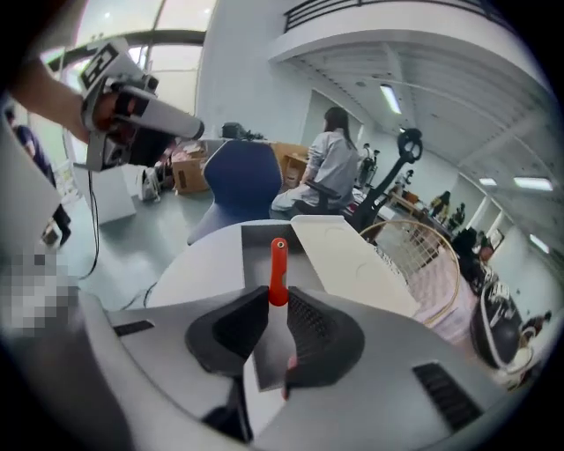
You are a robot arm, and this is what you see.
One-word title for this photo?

Gripping

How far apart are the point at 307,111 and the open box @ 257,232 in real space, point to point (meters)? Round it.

approximately 3.6 m

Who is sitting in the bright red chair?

The empty chair behind the table is dark blue, not bright red.

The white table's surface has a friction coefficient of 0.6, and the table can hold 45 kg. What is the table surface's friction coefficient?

The table surface's friction coefficient is 0.6.

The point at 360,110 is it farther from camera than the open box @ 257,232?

yes

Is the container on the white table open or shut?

Open, with its lid to the side

